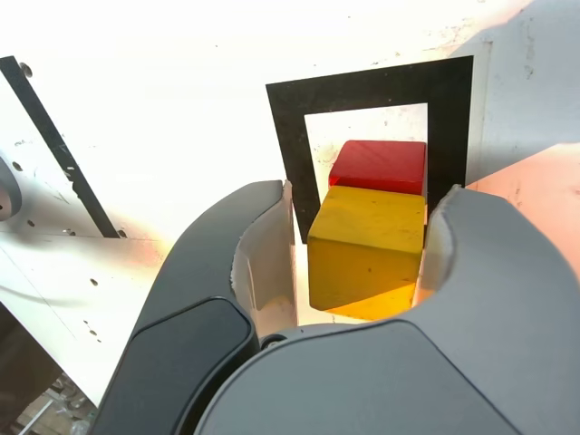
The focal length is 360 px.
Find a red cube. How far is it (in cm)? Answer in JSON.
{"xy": [377, 165], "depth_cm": 16.0}
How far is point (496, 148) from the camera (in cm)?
16.7
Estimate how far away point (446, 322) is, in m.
0.062
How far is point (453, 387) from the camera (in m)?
0.052
